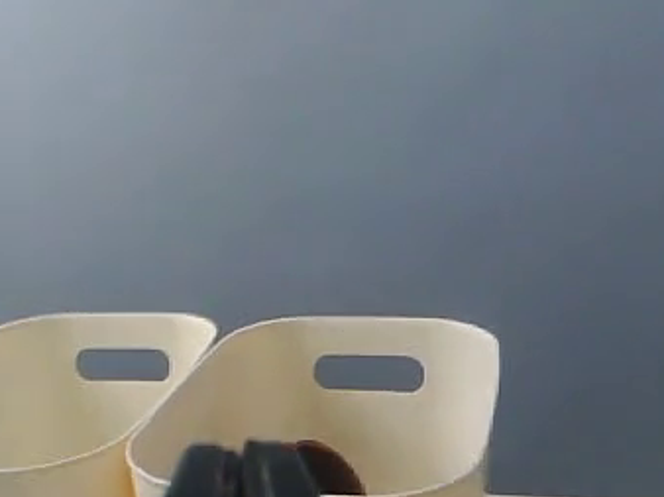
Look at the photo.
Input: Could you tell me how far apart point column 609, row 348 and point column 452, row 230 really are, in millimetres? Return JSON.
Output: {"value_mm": 185}
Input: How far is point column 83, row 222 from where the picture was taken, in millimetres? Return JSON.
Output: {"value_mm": 1031}
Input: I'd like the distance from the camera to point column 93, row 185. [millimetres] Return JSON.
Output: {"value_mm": 1016}
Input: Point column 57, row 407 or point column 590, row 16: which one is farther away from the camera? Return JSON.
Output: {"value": "point column 590, row 16"}
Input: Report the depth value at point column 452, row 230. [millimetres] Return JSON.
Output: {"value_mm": 952}
